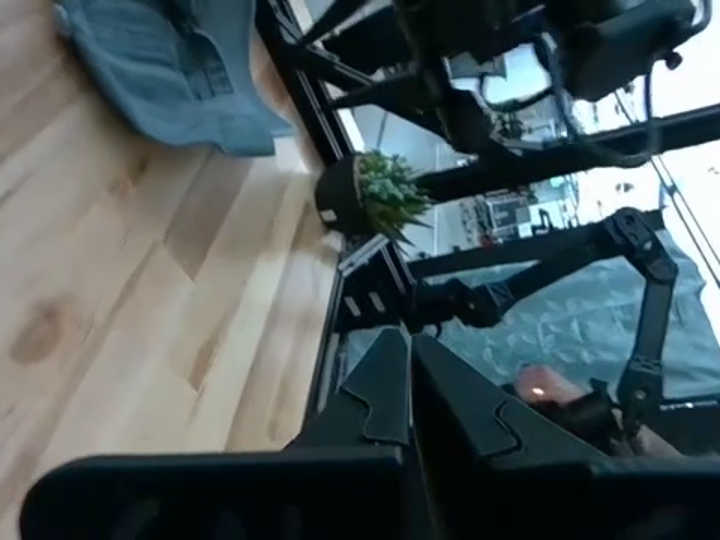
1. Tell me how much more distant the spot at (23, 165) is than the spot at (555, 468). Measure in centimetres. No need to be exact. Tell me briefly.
My estimate is 21 cm.
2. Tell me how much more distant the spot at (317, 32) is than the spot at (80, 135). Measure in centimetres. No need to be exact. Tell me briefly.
My estimate is 6 cm.
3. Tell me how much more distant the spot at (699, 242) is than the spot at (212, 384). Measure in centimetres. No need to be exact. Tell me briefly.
My estimate is 315 cm.
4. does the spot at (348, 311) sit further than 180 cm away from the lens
Nope.
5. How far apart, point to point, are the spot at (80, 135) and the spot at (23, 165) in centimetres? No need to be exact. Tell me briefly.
Roughly 5 cm in a straight line.
